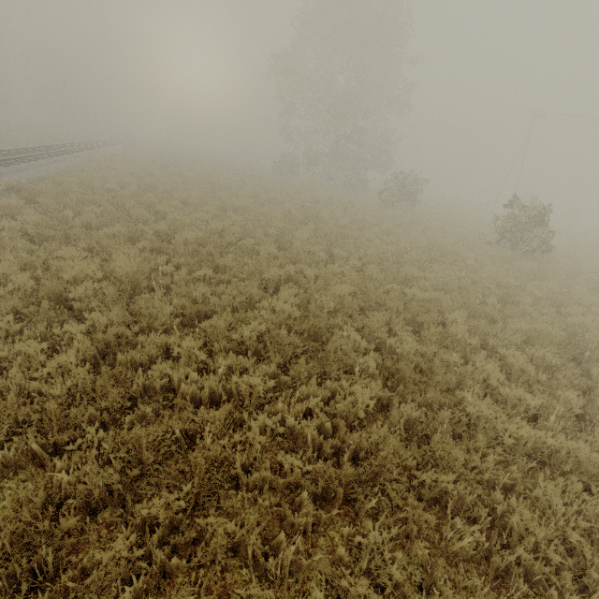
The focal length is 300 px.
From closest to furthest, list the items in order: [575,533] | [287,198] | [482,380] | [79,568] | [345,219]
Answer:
[79,568]
[575,533]
[482,380]
[345,219]
[287,198]

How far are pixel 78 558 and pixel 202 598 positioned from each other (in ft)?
4.01

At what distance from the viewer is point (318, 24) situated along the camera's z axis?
2820 centimetres

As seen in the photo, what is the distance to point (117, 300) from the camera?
6.01m

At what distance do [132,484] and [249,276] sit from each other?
5.41m

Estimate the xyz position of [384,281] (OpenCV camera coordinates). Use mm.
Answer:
(2494, -537, 8820)

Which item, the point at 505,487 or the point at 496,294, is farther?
the point at 496,294

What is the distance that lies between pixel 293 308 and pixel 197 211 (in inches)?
363

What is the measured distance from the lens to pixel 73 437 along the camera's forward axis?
3395mm

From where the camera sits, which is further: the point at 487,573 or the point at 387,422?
the point at 387,422

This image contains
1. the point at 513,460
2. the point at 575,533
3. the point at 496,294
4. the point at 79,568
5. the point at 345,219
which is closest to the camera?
the point at 79,568

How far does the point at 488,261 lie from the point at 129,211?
14381 mm

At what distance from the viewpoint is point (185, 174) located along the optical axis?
2291 centimetres

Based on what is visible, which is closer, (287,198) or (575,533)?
(575,533)

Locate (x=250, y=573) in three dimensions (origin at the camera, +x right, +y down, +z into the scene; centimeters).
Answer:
(-45, 249, 272)

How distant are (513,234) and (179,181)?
20.1 metres

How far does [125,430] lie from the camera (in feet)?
11.7

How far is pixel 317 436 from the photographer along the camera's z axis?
3.81 meters

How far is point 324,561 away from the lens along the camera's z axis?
289 cm

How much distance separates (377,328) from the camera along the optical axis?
6387 millimetres

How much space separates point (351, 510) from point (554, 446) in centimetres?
338
